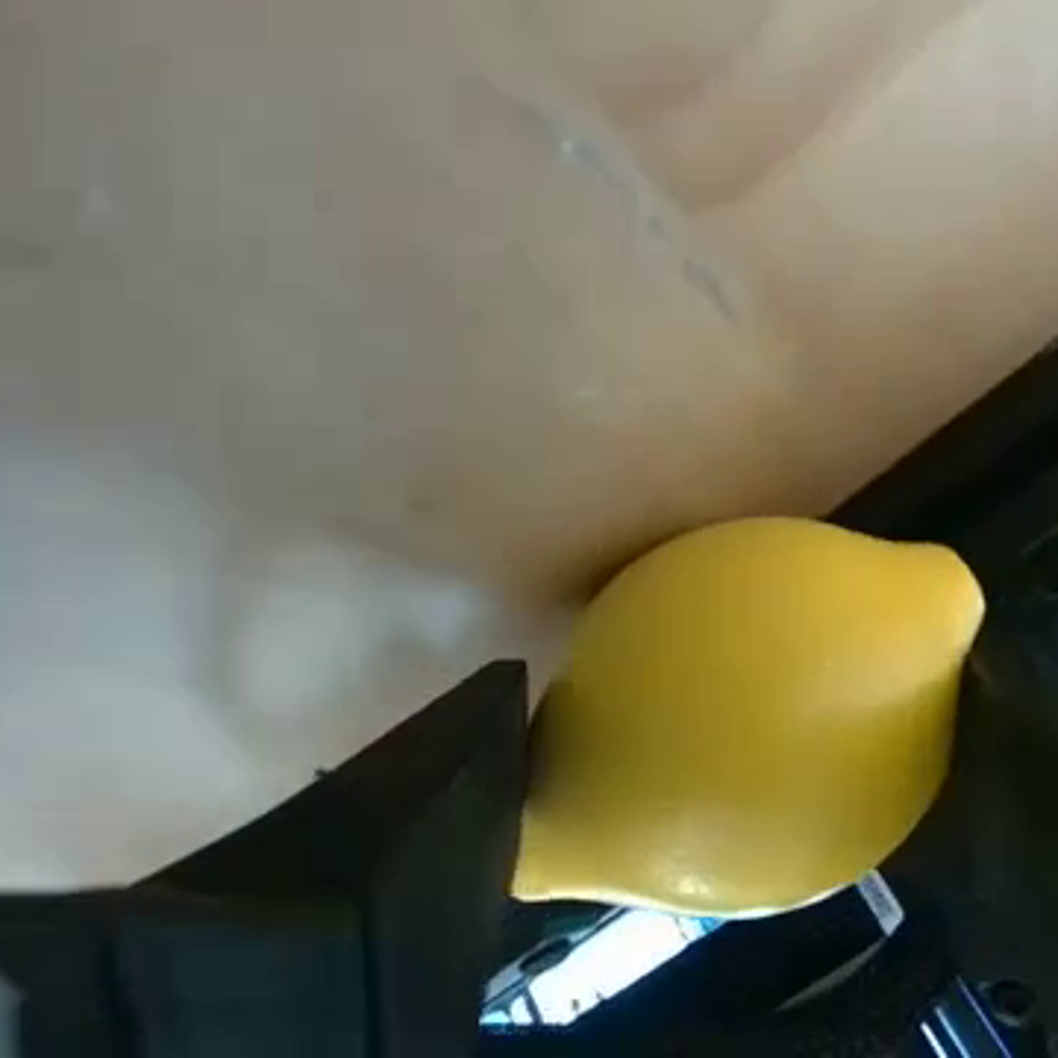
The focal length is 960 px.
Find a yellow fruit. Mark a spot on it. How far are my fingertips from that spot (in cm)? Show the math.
Where the fingertips would meet: at (741, 698), depth ≈ 10.9 cm
Yellow fruit: at (745, 718), depth ≈ 9.1 cm
Ahead = object depth - fingertip depth = 9.1 - 10.9 = -1.8 cm
Right of the fingertips ≈ -0.1 cm
Down from the fingertips ≈ -0.1 cm
Straight-line distance = sqrt(ahead^2 + right^2 + down^2) = sqrt((-1.8)^2 + (-0.1)^2 + (-0.1)^2) = 1.8 cm
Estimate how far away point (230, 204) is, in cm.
5.6
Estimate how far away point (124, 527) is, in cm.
7.3
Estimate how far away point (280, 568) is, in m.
0.087
